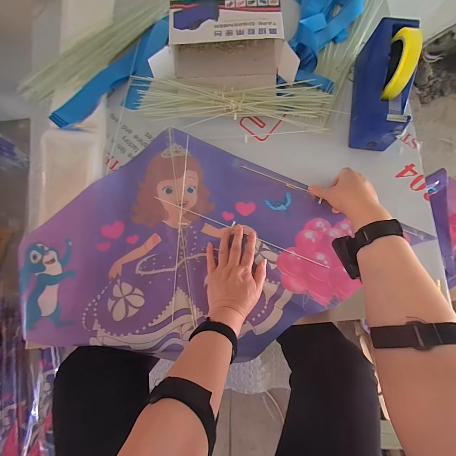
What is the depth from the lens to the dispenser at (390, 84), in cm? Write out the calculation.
Edge pixels: (394, 18), (372, 150)
Real size across the view ≈ 24.4 cm
Size in the image = sqrt((394 - 372)^2 + (150 - 18)^2) = 134 px
Focal length ≈ 240 px
Distance from the camera = focal length * real size / size in the image = 240 * 24.4 / 134 = 43.7 cm
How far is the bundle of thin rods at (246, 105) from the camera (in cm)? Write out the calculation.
Edge pixels: (141, 93), (331, 108)
Real size across the view ≈ 38.8 cm
Size in the image = sqrt((331 - 141)^2 + (108 - 93)^2) = 191 px
Distance from the camera = focal length * real size / size in the image = 240 * 38.8 / 191 = 48.8 cm
